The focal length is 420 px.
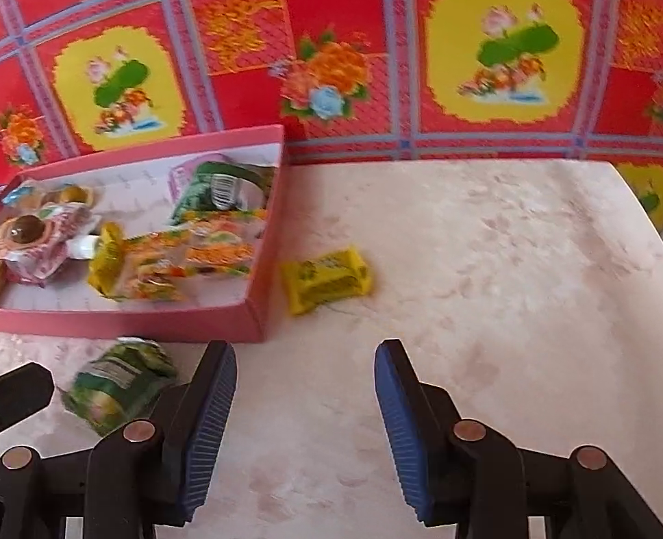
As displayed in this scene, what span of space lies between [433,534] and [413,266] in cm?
14.2

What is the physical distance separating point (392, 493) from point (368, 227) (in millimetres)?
160

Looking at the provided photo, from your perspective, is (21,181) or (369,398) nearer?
(369,398)

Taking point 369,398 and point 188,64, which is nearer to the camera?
point 369,398

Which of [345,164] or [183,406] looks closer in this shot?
[183,406]

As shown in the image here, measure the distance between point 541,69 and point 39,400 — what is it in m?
0.342

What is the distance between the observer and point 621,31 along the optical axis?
20.9cm

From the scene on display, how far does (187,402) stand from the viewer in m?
0.087

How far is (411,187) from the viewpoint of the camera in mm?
282

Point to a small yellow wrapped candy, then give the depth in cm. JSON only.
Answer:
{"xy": [326, 278], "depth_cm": 21.3}

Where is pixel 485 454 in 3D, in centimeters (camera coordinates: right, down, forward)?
(3.0, 3.6, 7.2)

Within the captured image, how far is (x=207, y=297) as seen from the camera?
0.740 ft

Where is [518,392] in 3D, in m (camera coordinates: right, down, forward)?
(0.084, 0.056, 0.171)

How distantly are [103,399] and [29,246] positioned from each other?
0.162 meters

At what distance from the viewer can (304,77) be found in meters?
0.271

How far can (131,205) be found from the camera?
307mm

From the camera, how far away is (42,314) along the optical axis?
0.198m

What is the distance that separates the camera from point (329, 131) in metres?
0.302
